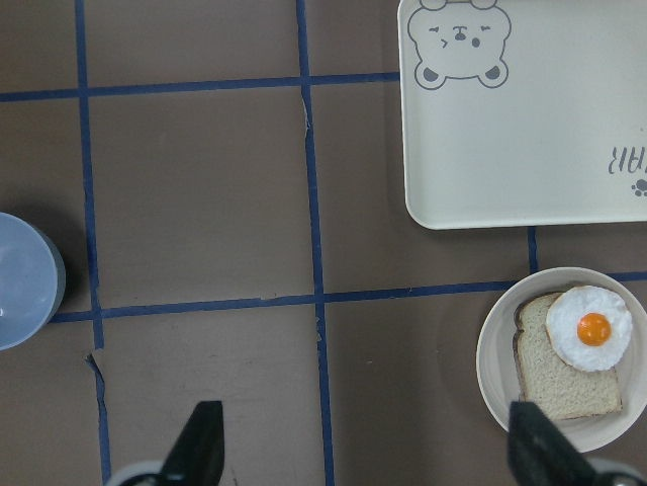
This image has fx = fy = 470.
Measured sideways from the fingers, the position of the bread is 0.245 meters to the right.
The fingertips would draw level with the bread after a forward move of 0.331 meters.
